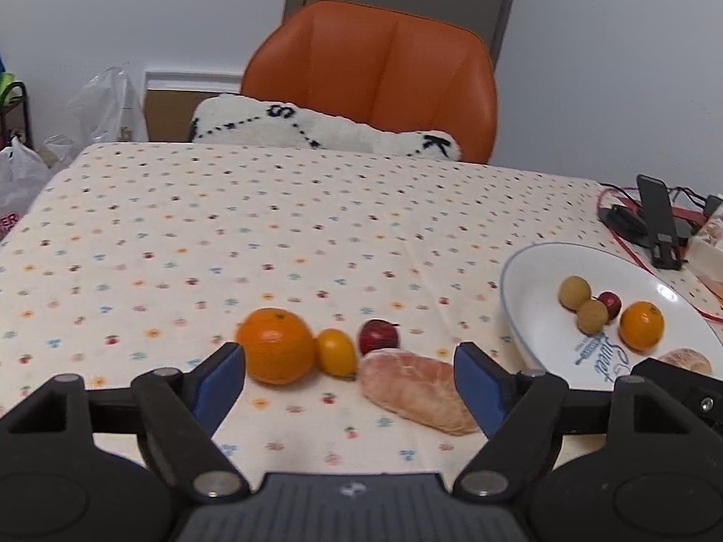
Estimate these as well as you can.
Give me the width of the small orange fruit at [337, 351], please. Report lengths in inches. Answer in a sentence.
Width-wise, the small orange fruit at [337, 351] comes in at 0.8 inches.

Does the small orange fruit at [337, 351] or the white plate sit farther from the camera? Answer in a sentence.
Of the small orange fruit at [337, 351] and the white plate, the more distant from the viewpoint is the white plate.

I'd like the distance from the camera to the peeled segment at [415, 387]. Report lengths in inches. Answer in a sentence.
Measured from the camera, the peeled segment at [415, 387] is 9.2 inches away.

